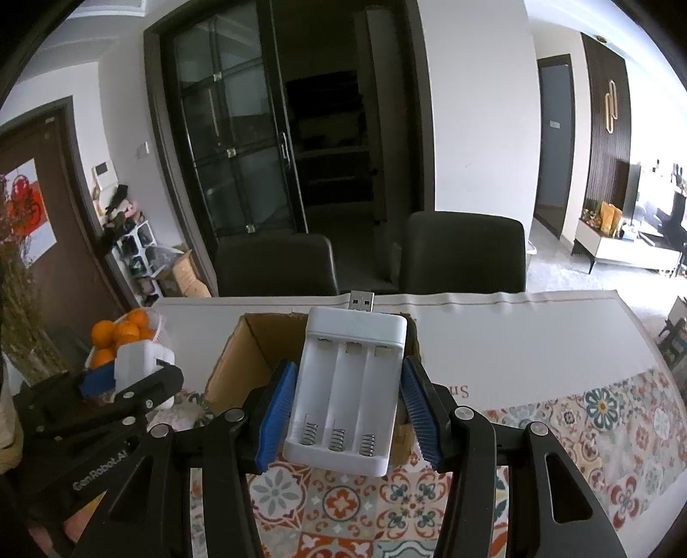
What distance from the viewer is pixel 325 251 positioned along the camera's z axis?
632mm

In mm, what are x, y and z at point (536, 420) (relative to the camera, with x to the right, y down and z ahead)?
(298, 196, 304)

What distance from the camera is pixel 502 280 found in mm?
674

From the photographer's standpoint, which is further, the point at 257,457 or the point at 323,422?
the point at 323,422

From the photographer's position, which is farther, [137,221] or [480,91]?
[137,221]

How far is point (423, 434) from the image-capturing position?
0.078 m

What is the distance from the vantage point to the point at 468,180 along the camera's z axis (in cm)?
114.3

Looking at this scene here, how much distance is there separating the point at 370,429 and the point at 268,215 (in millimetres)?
1599

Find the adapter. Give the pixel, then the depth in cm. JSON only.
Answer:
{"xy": [138, 361], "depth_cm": 12.5}

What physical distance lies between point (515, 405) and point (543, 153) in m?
3.775

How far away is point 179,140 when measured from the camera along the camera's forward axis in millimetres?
1199

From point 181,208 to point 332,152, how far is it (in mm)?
1958

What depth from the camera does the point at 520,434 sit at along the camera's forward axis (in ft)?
0.208

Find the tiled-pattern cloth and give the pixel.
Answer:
(601, 412)

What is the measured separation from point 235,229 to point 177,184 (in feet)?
1.701

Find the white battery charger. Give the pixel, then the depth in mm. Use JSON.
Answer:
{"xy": [348, 386], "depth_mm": 113}

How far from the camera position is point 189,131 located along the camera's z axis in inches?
46.61

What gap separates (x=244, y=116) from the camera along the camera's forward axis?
1141 mm

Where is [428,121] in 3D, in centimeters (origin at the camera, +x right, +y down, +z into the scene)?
(37.3, -80.3, 98.9)

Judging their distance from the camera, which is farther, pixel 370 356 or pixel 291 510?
pixel 291 510

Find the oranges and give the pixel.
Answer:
(118,335)
